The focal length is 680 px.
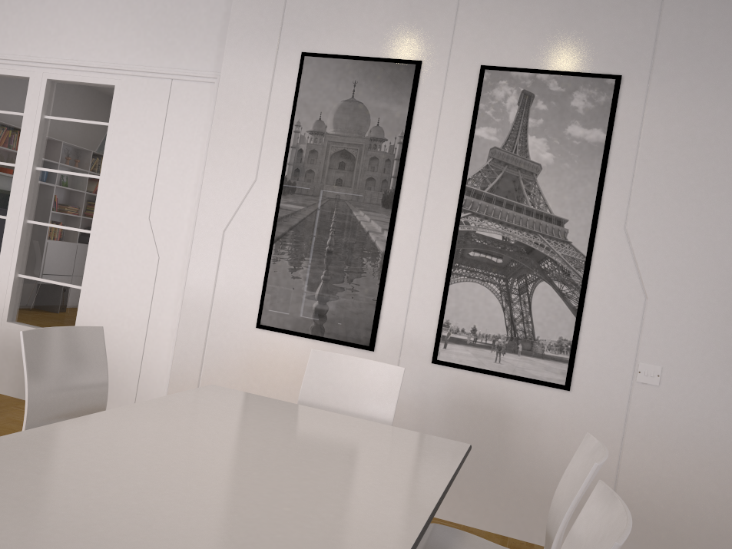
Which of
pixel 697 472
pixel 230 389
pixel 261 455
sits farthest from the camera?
pixel 697 472

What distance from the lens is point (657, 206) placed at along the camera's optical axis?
12.2ft

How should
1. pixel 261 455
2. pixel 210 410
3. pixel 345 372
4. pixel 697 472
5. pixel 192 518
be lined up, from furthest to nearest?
pixel 697 472, pixel 345 372, pixel 210 410, pixel 261 455, pixel 192 518

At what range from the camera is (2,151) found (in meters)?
5.17

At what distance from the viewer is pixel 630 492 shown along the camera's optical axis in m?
3.72

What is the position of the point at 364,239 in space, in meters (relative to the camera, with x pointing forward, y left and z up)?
(4.14, 0.01, 0.22)

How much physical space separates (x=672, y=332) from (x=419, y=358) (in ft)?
4.55

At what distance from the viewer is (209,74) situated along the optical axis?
4.65m

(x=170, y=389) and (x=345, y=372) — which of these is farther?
(x=170, y=389)

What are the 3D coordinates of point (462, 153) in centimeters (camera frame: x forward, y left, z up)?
(402, -57, 71)

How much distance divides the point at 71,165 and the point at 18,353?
4.74ft

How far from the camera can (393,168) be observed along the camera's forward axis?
4111 millimetres

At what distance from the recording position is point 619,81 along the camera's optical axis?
379 centimetres

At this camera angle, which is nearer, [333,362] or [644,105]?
[333,362]

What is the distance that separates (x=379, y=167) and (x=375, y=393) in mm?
1529

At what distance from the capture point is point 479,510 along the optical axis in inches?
154

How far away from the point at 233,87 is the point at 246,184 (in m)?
0.65

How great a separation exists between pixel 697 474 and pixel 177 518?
3042 millimetres

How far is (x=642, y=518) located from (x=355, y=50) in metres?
3.16

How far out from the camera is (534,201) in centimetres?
389

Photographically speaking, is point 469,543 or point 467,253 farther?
point 467,253

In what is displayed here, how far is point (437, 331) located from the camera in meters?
4.02

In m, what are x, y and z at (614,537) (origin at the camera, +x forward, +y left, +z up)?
(1.47, -0.53, -0.56)
